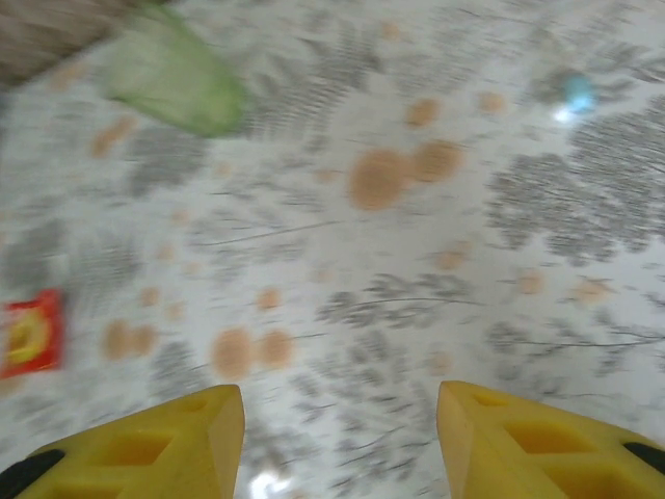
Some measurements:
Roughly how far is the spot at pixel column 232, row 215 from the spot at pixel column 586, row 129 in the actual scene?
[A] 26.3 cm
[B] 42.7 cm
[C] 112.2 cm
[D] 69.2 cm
[A]
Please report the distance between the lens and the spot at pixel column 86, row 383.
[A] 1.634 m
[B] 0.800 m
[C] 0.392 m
[C]
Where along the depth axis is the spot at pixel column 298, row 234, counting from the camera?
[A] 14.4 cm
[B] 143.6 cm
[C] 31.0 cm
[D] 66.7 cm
[C]
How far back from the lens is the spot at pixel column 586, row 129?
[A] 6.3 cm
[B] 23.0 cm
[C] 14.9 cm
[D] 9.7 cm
[B]
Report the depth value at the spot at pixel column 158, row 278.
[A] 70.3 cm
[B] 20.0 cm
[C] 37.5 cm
[C]
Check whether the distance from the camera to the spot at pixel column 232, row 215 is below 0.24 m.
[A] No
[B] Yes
[A]
